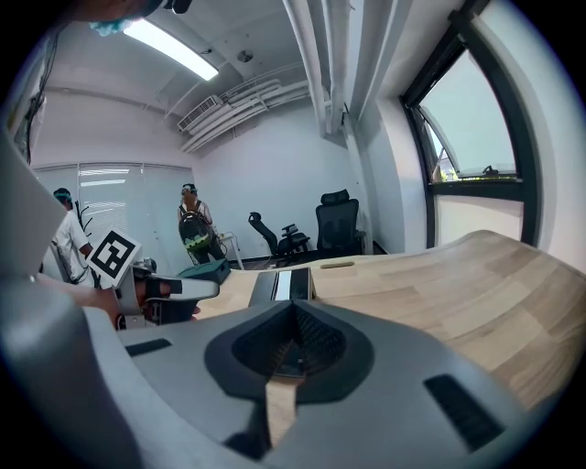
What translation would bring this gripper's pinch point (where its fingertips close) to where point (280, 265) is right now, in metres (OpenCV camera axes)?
(-0.186, 0.453, 2.022)

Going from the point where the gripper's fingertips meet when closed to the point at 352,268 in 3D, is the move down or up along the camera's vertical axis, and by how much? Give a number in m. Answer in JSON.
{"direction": "down", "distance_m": 0.057}

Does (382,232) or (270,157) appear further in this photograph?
(270,157)

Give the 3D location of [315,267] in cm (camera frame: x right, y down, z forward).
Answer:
(7.8, 12.2, 46.8)

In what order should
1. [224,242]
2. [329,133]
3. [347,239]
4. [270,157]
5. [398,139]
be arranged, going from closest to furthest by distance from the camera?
[398,139] < [347,239] < [329,133] < [270,157] < [224,242]

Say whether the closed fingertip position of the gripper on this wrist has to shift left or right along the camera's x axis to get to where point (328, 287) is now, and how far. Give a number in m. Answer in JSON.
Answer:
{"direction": "right", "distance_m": 0.098}

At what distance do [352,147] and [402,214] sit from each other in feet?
3.265

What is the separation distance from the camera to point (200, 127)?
1.785 metres

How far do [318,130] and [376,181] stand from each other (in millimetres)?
1228

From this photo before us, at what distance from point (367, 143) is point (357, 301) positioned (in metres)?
1.865

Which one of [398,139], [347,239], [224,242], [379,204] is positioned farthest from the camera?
[224,242]

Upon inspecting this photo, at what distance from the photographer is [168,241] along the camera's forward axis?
5.988ft

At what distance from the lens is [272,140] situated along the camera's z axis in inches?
81.69

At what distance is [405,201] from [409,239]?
0.333 meters

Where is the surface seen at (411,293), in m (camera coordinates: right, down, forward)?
(0.245, 0.126, 0.221)

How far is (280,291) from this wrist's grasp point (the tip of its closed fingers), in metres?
0.144

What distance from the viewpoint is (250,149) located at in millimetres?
2197

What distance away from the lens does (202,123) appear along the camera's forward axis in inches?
67.40

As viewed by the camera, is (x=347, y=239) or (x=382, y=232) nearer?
(x=347, y=239)

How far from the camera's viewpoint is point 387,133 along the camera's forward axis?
867mm

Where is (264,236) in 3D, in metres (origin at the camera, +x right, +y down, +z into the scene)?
(-0.412, 0.056, 1.954)

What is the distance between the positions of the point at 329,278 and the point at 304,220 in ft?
6.254

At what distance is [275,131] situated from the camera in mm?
2027

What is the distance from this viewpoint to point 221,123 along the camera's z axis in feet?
6.083

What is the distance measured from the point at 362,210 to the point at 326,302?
5.498ft

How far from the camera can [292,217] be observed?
90.25 inches
